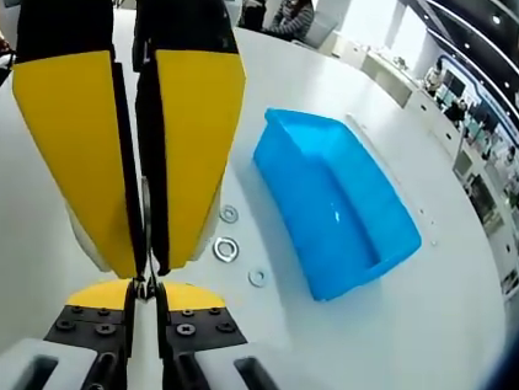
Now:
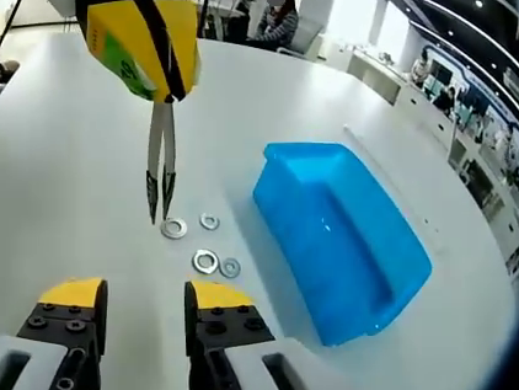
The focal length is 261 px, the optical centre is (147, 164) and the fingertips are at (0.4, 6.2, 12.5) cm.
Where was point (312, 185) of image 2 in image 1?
[311, 156]
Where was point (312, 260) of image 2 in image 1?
[306, 219]
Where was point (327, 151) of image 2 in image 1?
[326, 125]
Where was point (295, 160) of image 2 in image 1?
[294, 127]
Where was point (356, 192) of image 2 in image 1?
[351, 166]
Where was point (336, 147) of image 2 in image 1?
[335, 122]
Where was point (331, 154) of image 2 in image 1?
[329, 127]
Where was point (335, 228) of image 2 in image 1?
[329, 195]
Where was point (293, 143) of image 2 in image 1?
[293, 111]
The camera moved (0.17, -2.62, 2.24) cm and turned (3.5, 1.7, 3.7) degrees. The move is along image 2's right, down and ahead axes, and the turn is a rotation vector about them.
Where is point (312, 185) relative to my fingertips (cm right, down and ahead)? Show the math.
Match in image 1: (311, 156)
Lens distortion: too large to triangulate
Depth by eye ≈ 23.4 cm
Right of the camera ≈ 17.4 cm
Down from the camera ≈ 2.1 cm
From the fingertips = (right, down, depth) − fingertips = (17.4, 2.1, 23.4) − (0.4, 6.2, 12.5) = (17.0, -4.1, 10.9) cm
If I closed now, would that point be between the fingertips? no
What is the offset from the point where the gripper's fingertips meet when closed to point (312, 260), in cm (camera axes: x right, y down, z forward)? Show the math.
Match in image 1: (306, 219)
Lens distortion: too large to triangulate
Depth by eye ≈ 14.3 cm
Right of the camera ≈ 11.3 cm
Down from the camera ≈ 6.5 cm
From the fingertips = (right, down, depth) − fingertips = (11.3, 6.5, 14.3) − (0.4, 6.2, 12.5) = (10.9, 0.3, 1.8) cm
If I closed now, would that point be between the fingertips? no
